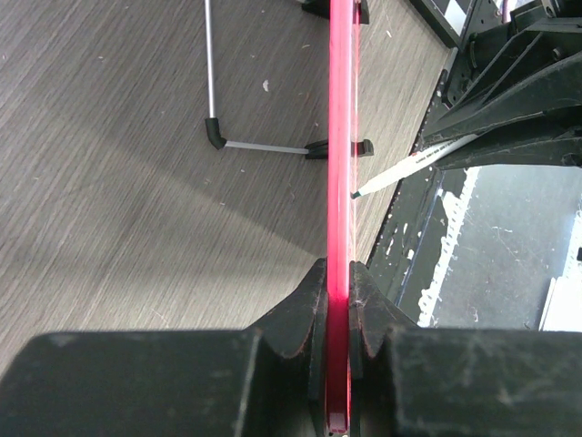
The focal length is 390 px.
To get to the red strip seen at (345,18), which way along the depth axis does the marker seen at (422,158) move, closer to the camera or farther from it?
closer
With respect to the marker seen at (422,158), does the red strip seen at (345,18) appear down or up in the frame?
up
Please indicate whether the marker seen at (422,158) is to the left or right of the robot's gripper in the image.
right
